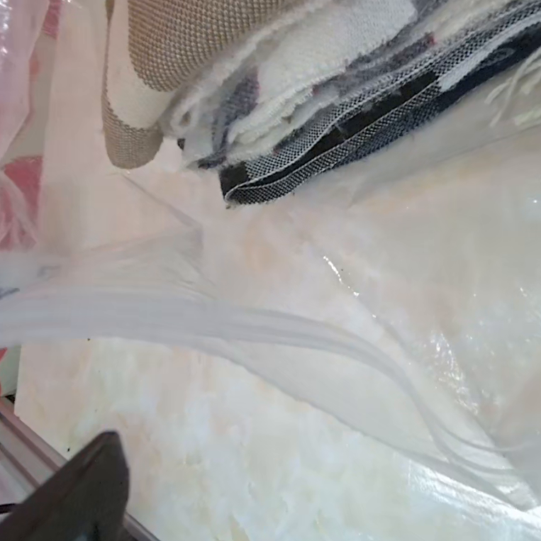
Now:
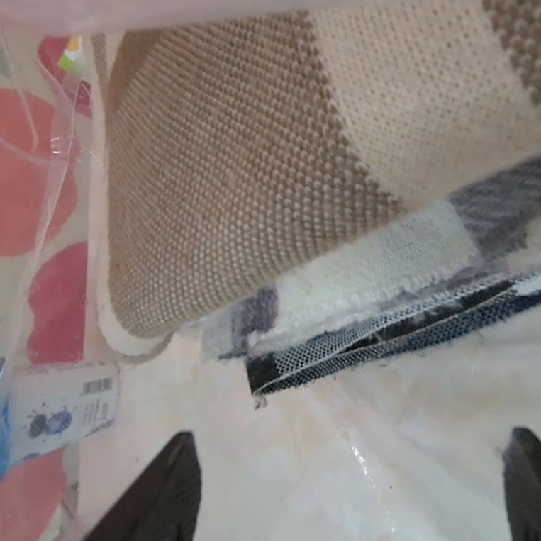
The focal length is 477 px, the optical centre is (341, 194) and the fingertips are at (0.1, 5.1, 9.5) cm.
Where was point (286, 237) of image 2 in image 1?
out of view
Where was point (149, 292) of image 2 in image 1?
[171, 29]
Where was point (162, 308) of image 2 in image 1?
[180, 42]
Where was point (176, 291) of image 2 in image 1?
[196, 22]
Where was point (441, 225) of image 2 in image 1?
out of view
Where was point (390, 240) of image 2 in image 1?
[352, 19]
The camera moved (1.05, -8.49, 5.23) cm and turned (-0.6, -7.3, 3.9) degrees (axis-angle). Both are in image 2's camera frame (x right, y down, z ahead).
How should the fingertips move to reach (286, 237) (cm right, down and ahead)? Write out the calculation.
In image 1: out of view, so can't triangulate
Depth ≈ 10.8 cm
Right of the camera = (x - centre x) * depth / focal length = (286 - 341) * 10.8 / 477 = -1.2 cm
Down from the camera = (y - centre y) * depth / focal length = (237 - 194) * 10.8 / 477 = 1.0 cm
From the fingertips = (right, down, depth) - fingertips = (-1.2, 1.0, 10.8) - (0.1, 5.1, 9.5) = (-1.3, -4.1, 1.3) cm
Between the fingers? no
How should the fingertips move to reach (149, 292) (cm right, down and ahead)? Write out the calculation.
In image 1: (171, 29)
Lens distortion: small, but non-square pixels can throw off triangulation
Depth ≈ 14.3 cm
Right of the camera ≈ -5.8 cm
Down from the camera ≈ 2.7 cm
From the fingertips = (right, down, depth) - fingertips = (-5.8, 2.7, 14.3) - (0.1, 5.1, 9.5) = (-5.9, -2.4, 4.8) cm
Between the fingers? no
